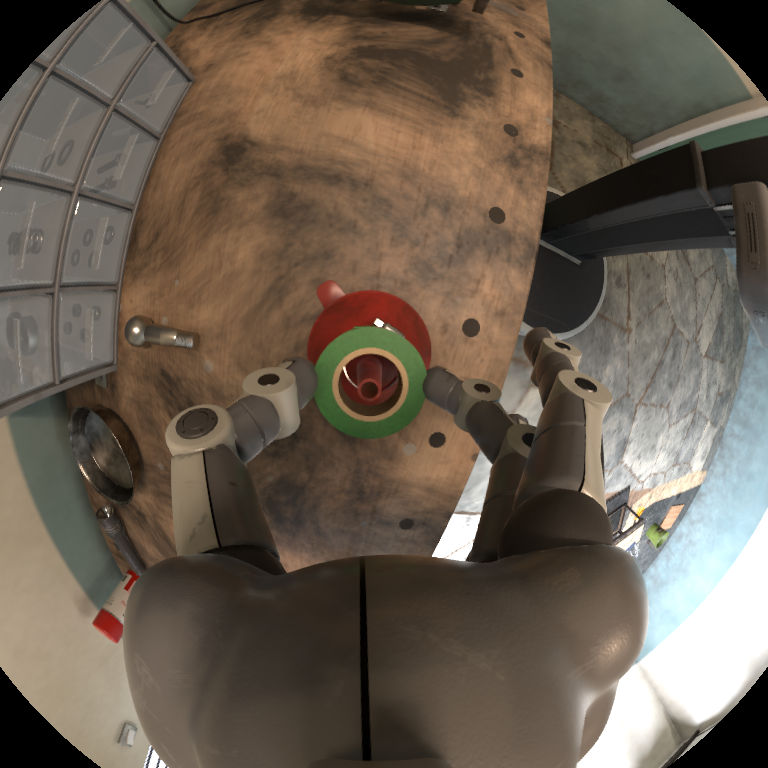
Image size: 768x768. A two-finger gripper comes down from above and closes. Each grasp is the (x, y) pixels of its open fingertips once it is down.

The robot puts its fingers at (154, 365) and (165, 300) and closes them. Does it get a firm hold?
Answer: Yes

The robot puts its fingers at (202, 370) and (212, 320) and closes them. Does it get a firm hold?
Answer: No

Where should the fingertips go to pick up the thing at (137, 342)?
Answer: [[163, 355], [170, 314]]

